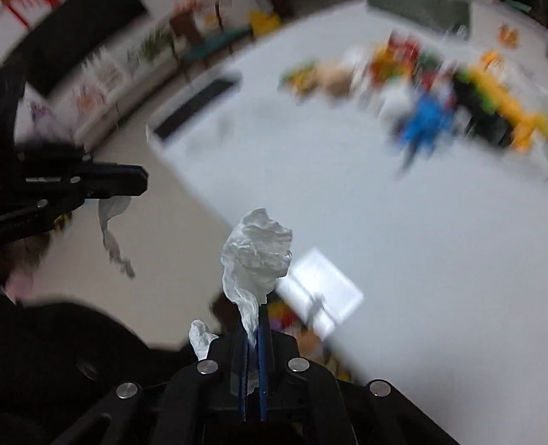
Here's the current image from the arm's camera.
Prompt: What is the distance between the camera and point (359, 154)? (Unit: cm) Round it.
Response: 24 centimetres

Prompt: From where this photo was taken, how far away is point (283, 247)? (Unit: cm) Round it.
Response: 13 centimetres

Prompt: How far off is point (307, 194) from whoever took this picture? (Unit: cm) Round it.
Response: 24 centimetres

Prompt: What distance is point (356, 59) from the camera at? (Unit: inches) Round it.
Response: 10 inches

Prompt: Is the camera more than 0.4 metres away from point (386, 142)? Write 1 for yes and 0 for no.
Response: 0

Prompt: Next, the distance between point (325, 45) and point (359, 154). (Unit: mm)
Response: 278 millimetres

